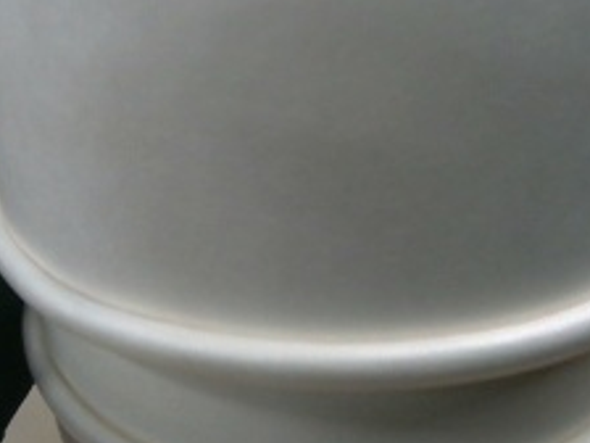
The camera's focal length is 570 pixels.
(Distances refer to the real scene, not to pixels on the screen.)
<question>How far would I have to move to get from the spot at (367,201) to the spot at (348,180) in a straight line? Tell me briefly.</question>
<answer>About 0.1 inches.</answer>
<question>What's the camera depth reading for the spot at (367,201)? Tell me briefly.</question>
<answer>1.7 inches.</answer>
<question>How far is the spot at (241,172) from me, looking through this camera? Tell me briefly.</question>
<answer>Roughly 1.7 inches.</answer>
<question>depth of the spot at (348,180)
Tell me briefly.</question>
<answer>That's 1.7 inches.</answer>
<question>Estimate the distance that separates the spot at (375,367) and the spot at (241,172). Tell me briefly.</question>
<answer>Around 0.8 inches, point to point.</answer>
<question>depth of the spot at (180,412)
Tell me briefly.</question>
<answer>The depth is 2.2 inches.</answer>
